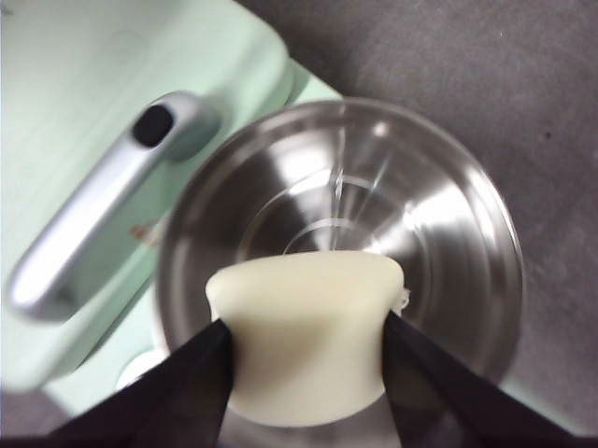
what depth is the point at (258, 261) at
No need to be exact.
0.12 meters
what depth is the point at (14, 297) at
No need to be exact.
0.20 meters
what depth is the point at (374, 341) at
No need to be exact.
0.11 meters
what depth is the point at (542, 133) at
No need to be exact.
0.32 meters
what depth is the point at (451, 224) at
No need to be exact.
0.19 meters
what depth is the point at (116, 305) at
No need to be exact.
0.25 meters
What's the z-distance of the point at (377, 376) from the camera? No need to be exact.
0.11 meters
